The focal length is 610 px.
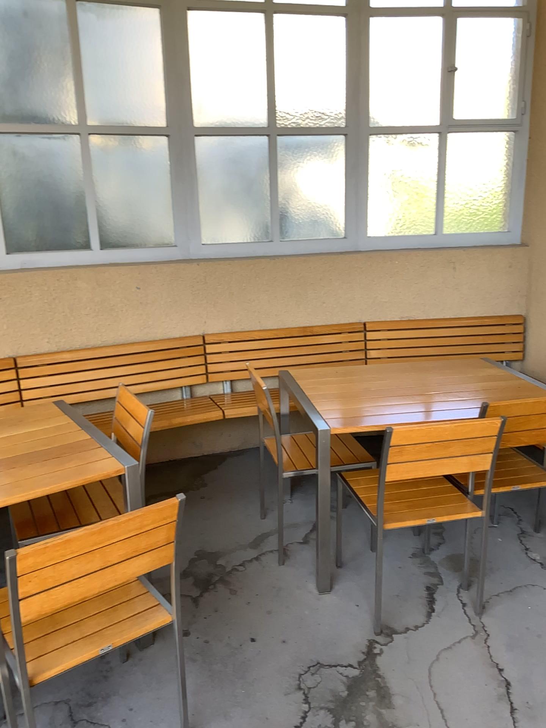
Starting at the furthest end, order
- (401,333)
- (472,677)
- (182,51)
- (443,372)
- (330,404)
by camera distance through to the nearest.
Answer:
(401,333), (182,51), (443,372), (330,404), (472,677)

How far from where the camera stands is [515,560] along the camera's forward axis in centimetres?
276

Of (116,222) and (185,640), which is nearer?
(185,640)

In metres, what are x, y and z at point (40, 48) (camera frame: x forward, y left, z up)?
(3.27, 1.25, 1.66)

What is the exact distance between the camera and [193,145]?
12.3 feet

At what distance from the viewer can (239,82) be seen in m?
3.72

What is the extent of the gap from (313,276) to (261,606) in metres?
2.17

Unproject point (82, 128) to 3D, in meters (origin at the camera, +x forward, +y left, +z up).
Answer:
(3.45, 1.08, 1.30)

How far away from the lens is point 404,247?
4.08 m

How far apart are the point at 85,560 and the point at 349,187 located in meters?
3.11

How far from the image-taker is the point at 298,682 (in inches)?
81.5

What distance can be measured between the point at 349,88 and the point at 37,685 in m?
3.57

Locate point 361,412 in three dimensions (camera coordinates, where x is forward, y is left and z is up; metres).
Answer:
(2.54, -0.37, -0.24)

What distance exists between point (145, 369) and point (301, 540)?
140 centimetres

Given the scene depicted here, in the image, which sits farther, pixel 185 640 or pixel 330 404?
pixel 330 404

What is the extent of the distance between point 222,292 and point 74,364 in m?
1.00

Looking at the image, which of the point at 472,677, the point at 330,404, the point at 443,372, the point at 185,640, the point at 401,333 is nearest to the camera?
the point at 472,677

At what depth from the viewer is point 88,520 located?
238cm

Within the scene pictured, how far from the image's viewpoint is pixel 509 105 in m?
3.94

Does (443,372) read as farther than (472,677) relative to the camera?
Yes

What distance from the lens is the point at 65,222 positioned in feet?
11.6

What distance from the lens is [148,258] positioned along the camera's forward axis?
12.1 ft

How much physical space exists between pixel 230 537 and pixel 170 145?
231cm
